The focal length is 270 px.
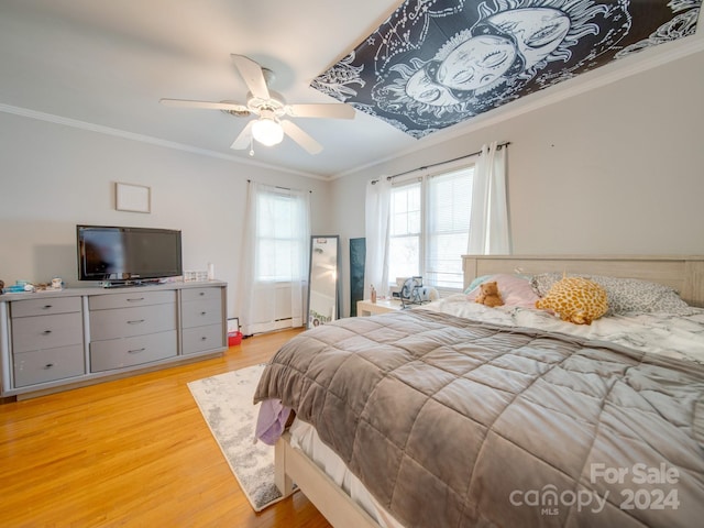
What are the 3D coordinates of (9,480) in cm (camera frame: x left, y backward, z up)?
(179, -139, -113)

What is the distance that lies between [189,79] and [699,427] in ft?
9.73

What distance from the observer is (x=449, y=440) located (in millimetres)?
648

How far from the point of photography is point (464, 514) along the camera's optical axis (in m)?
0.57

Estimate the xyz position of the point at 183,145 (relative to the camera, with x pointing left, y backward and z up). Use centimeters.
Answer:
(204, -321, 143)

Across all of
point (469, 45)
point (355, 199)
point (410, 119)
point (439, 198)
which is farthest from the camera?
point (355, 199)

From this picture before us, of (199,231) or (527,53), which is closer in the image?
(527,53)

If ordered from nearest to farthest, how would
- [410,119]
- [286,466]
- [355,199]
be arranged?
[286,466]
[410,119]
[355,199]

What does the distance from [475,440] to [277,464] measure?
1.12 m

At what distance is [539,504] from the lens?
0.50 meters

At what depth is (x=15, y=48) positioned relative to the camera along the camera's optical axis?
1708 millimetres

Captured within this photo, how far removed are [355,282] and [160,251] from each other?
2.48m

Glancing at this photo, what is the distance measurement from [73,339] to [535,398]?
3.29 meters

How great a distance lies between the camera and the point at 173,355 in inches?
109

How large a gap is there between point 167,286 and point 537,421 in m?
3.15

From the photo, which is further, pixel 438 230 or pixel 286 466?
pixel 438 230

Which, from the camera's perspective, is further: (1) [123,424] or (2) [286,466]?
(1) [123,424]

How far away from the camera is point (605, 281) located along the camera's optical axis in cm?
175

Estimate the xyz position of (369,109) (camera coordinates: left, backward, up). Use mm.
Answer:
(-151, -2361, 1370)

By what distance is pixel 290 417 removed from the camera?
1250 millimetres

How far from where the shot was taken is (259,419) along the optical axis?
129 cm

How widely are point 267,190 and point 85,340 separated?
2567 millimetres

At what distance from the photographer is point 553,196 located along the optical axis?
7.32ft
